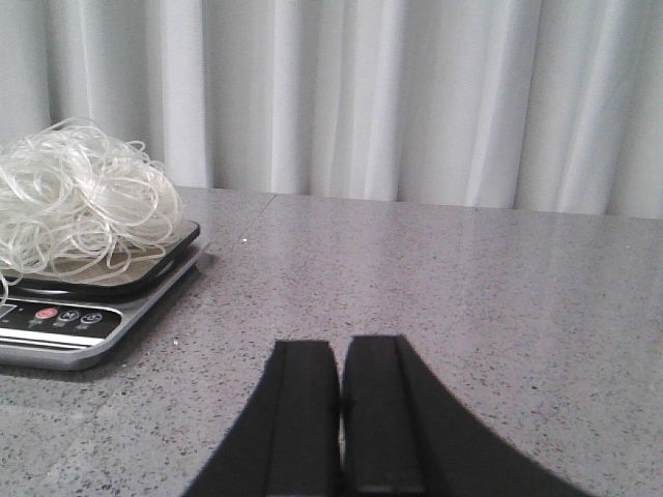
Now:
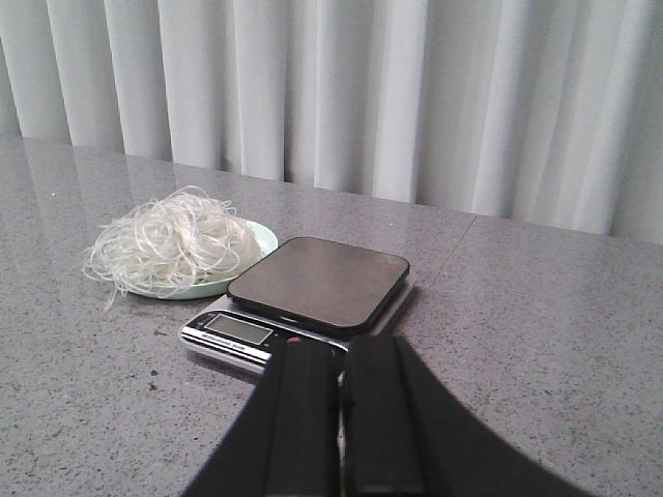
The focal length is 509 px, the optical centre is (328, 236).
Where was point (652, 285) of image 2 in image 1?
[434, 233]
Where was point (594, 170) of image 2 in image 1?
[376, 141]
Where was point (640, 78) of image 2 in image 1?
[404, 52]
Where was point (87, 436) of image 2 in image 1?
out of view
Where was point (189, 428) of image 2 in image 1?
out of view
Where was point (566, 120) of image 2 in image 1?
[347, 96]
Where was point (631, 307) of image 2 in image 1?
[418, 250]
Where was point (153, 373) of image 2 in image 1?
out of view
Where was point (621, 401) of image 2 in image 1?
[416, 321]
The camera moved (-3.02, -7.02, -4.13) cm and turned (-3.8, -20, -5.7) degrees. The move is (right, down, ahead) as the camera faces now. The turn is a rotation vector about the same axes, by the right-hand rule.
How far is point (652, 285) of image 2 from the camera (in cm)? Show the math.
In image 1: (434, 233)
Lens distortion: small
With the camera's turn undone = (434, 233) rotated by (3.8, 20, 5.7) degrees = (645, 218)
Parallax in y = 218 - 285 = -67 px
Pixels from centre = 218 - 236 = -18 px
Depth = (focal length * move down - pixels from centre * move ahead) / parallax = (509 * (-7.02) - (-18) * (-4.13)) / (-67) = (-3573.18 - 74.34) / (-67) = -3647.52 / (-67) = 54.4 cm
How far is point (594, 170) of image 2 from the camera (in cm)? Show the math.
In image 1: (376, 141)
Lens distortion: small
With the camera's turn undone = (376, 141) rotated by (3.8, 20, 5.7) degrees = (584, 109)
Parallax in y = 109 - 170 = -61 px
Pixels from centre = 109 - 236 = -127 px
Depth = (focal length * move down - pixels from centre * move ahead) / parallax = (509 * (-7.02) - (-127) * (-4.13)) / (-61) = (-3573.18 - 524.51) / (-61) = -4097.69 / (-61) = 67.2 cm
